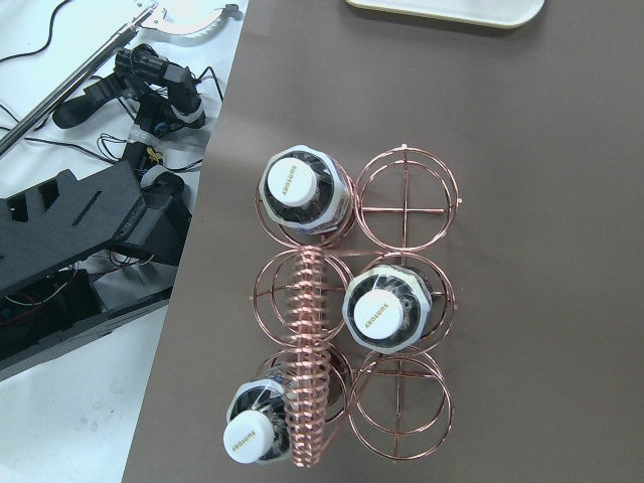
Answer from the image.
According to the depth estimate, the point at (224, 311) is 21.0 inches from the camera.
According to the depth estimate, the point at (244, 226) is 20.9 inches from the camera.
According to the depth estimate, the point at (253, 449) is 13.2 inches from the camera.
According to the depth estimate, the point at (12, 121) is 27.2 inches from the camera.
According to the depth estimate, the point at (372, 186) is 20.1 inches from the camera.
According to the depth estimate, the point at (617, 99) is 18.6 inches from the camera.
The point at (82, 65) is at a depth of 25.3 inches.
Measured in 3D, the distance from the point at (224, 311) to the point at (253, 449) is 8.5 inches.
